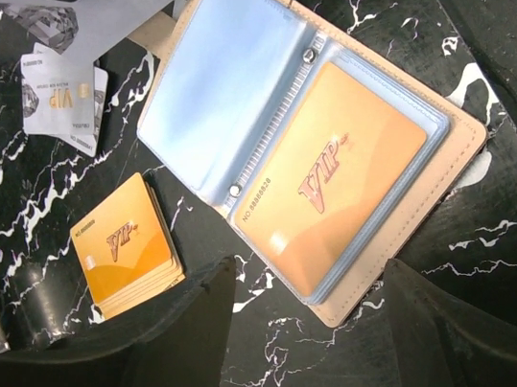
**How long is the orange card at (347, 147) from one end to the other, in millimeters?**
Around 85 millimeters long.

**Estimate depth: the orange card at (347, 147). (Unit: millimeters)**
Maybe 165 millimeters.

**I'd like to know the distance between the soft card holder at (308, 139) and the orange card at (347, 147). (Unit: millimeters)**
About 19 millimeters.

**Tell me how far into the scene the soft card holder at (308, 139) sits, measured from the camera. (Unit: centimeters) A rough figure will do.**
Depth: 17 centimeters.

